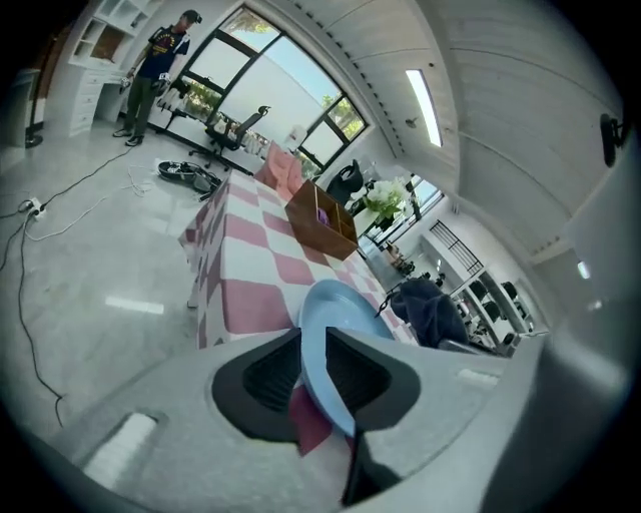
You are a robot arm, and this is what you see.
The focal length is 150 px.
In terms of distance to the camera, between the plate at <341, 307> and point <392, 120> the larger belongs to point <392, 120>.
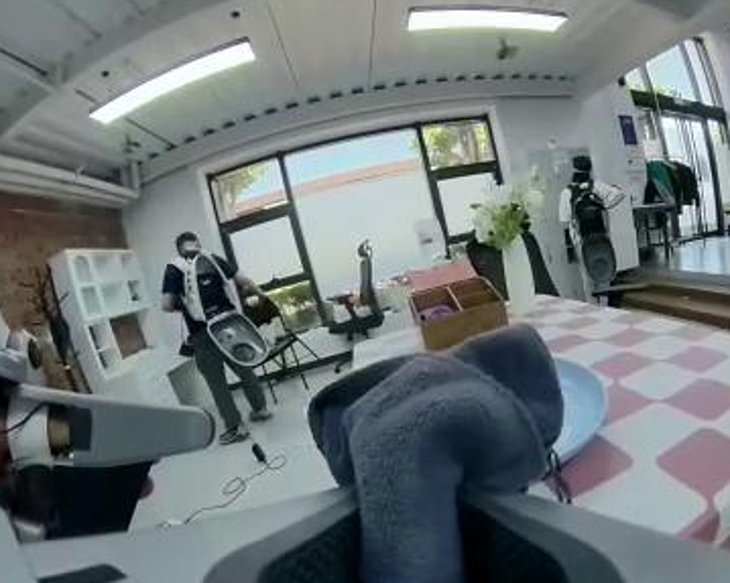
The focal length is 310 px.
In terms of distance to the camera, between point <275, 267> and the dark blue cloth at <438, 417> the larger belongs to point <275, 267>.
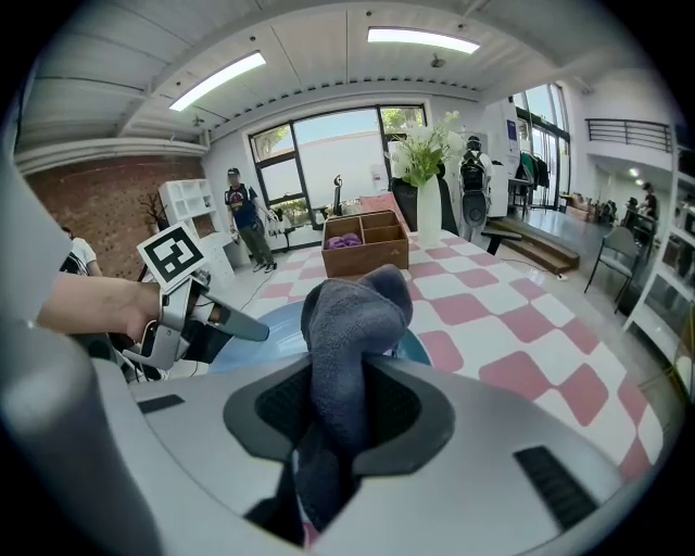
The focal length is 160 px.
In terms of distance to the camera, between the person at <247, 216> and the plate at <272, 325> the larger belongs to the person.
